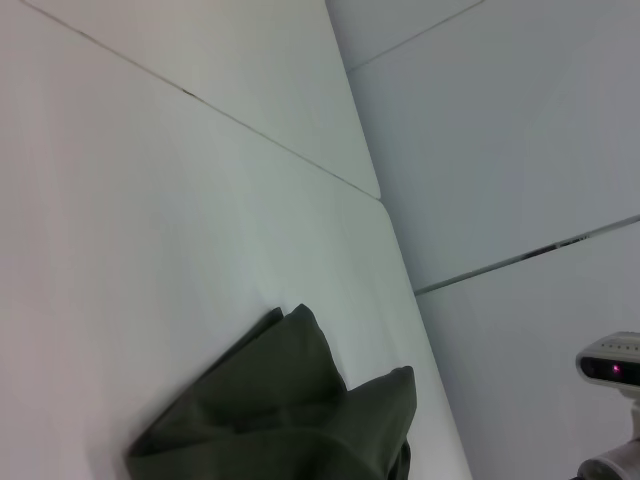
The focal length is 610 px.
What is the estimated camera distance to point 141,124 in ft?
1.384

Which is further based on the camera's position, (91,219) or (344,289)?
(344,289)

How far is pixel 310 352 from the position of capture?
0.465m

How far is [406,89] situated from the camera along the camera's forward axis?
3.070 ft

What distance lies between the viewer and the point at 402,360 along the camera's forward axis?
2.370 ft

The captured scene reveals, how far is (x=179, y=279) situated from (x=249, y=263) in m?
0.095

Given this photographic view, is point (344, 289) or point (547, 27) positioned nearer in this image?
point (344, 289)

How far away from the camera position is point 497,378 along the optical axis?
0.837 metres

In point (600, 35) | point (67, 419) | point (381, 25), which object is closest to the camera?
point (67, 419)

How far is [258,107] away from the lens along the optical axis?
61.2 cm

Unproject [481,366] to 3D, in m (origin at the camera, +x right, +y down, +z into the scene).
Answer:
(0.232, 0.170, 0.848)

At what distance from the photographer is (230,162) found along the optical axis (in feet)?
1.692

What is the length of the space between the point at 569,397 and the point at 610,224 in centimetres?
23.0

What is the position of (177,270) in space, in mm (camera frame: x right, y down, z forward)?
(-89, 17, 399)

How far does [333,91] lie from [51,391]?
26.44 inches

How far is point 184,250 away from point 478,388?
570 millimetres

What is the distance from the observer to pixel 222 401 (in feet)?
1.219

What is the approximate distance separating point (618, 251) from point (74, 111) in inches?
26.94

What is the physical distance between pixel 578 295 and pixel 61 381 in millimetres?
692

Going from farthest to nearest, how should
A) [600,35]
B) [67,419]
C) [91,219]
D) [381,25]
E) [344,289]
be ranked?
[381,25] → [600,35] → [344,289] → [91,219] → [67,419]

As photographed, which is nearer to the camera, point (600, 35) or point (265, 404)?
point (265, 404)

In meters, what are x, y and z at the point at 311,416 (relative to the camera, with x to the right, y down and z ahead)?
(-0.001, 0.118, 0.417)

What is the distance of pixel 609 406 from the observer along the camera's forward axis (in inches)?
30.51
